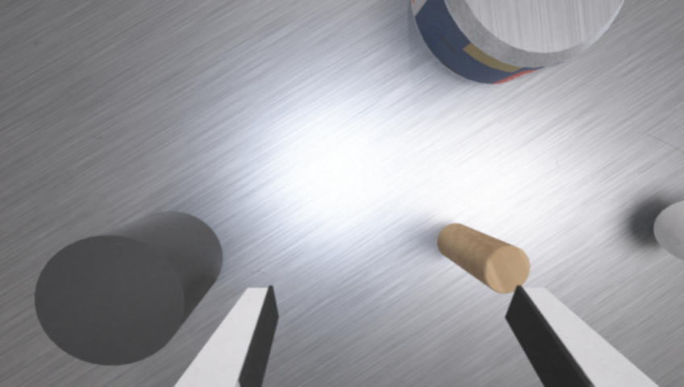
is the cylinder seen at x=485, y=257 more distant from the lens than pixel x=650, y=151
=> No.
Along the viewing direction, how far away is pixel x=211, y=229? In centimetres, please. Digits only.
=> 13.7
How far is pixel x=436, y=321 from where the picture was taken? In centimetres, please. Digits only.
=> 15.8
